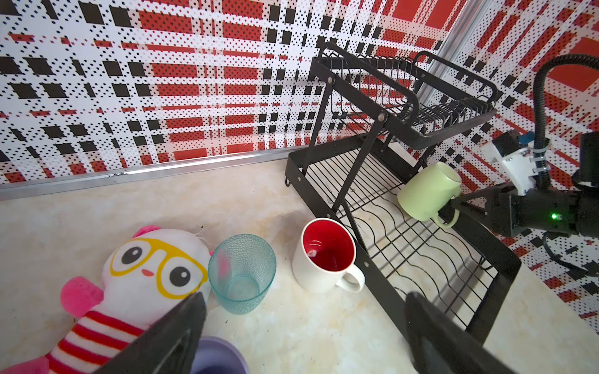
Next, the distance between the white red-lined mug at x=326, y=256 and the lavender cup at x=217, y=356. A rough figure will do.
Answer:
22 cm
Figure out whether the lavender cup at x=217, y=356 or the teal cup at x=241, y=275 is nearer the camera.
Answer:
the lavender cup
Would you say the white red-lined mug at x=326, y=256 sits under 20 cm away from the camera?
Answer:
no
How much more distant than pixel x=330, y=82 is pixel x=153, y=85? A rough figure will do.
Answer:
7 cm
Which is nearer to us in this shot, pixel x=274, y=287 or pixel x=292, y=208?
Answer:
pixel x=274, y=287
What's the depth of pixel x=75, y=143 in this frame? A rough figure will do.
Answer:
37 cm
Need depth of pixel x=327, y=207 from the camera. A rough figure will do.
Answer:
37 cm
